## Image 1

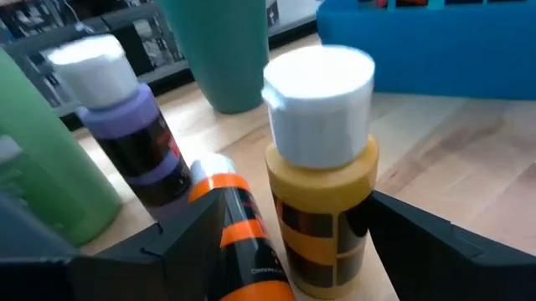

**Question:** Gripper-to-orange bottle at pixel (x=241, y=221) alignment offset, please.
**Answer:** 0.023 m to the left and 0.013 m down should do it.

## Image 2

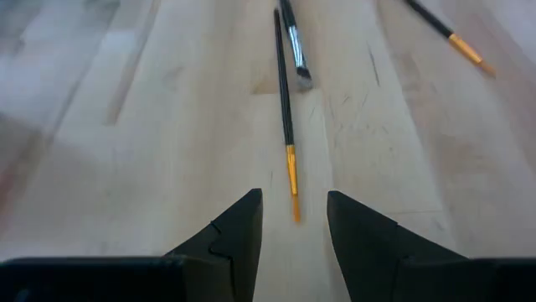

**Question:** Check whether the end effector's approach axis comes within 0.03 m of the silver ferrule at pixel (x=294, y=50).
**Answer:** no

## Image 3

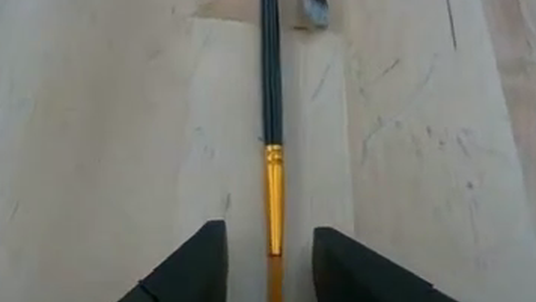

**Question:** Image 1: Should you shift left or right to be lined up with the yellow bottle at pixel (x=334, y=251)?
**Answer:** Right, judging by the image.

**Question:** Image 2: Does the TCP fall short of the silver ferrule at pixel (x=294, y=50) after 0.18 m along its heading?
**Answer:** no

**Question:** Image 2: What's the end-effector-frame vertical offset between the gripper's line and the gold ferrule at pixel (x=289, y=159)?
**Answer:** Move 0.005 m up.

